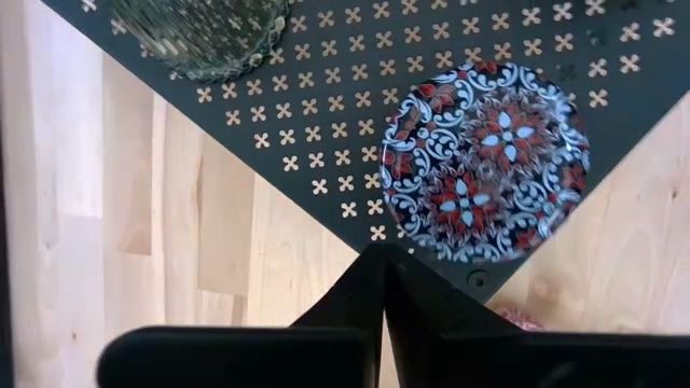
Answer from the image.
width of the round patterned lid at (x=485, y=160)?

Approx. 60 mm

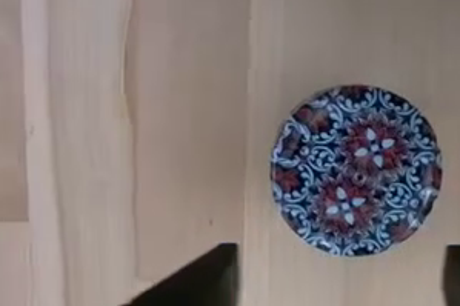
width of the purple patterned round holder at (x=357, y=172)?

Approx. 61 mm

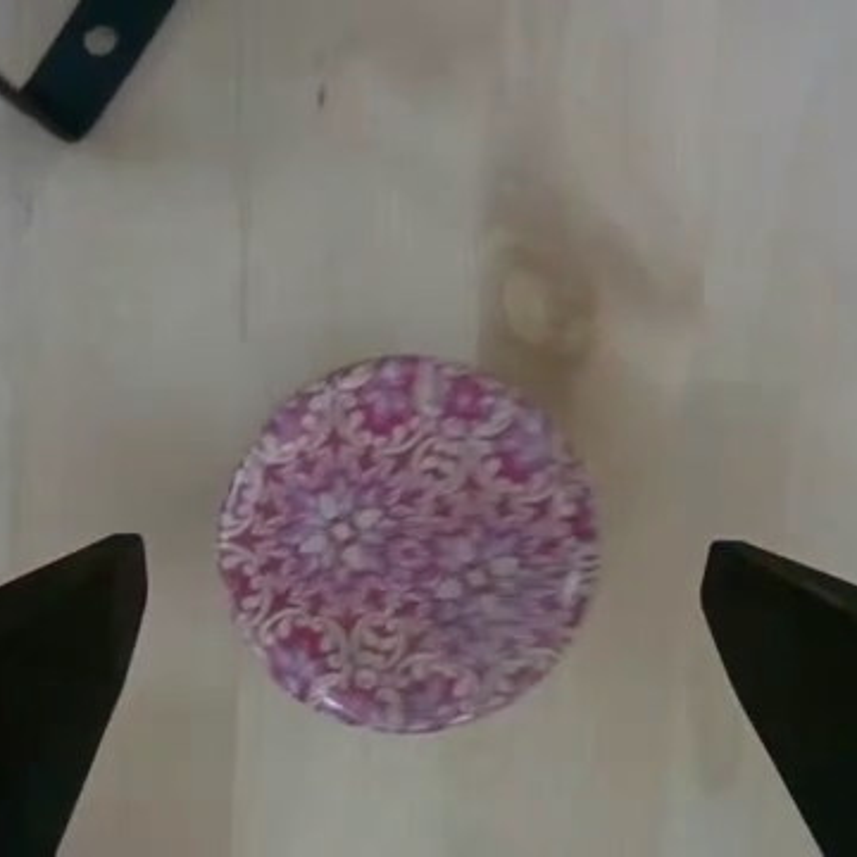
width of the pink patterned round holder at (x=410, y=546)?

Approx. 60 mm

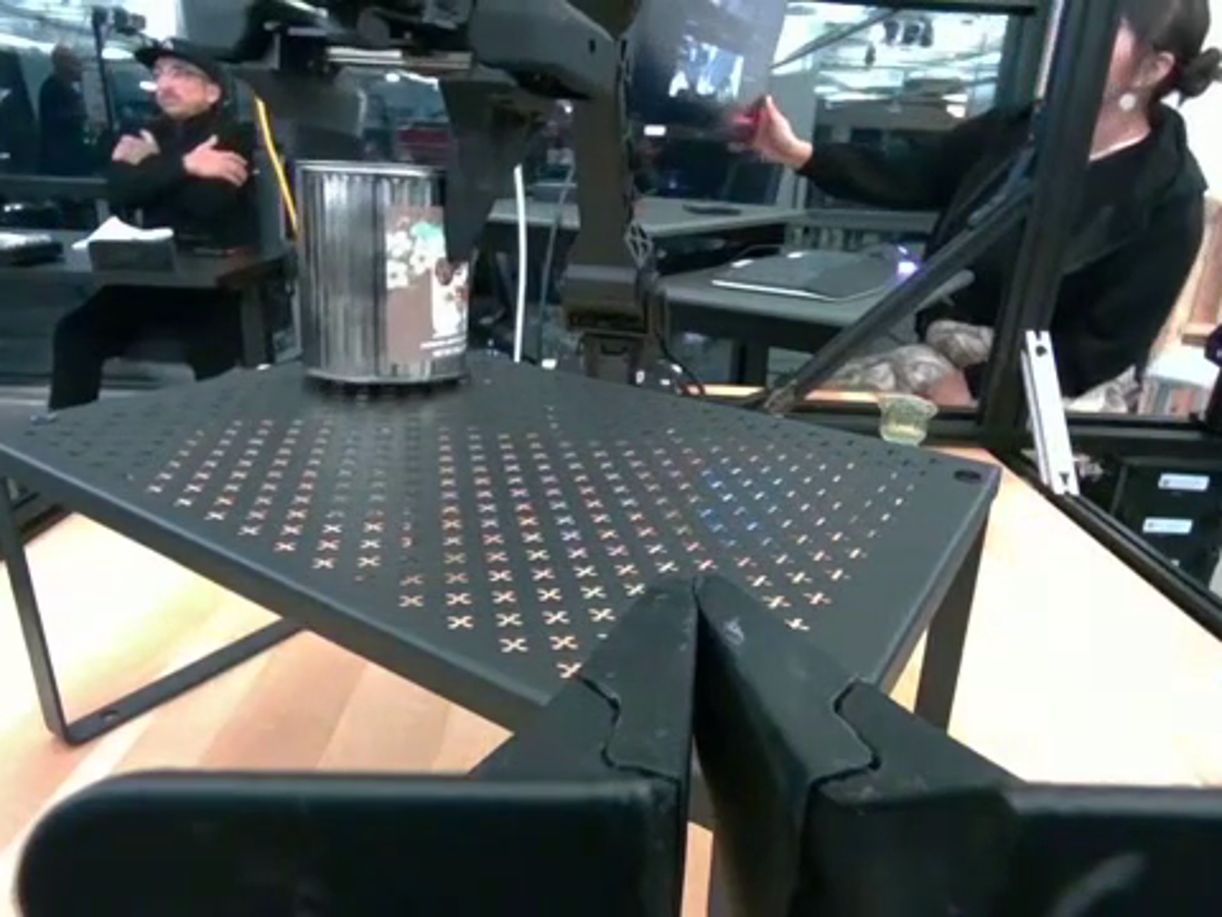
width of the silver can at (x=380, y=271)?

Approx. 61 mm

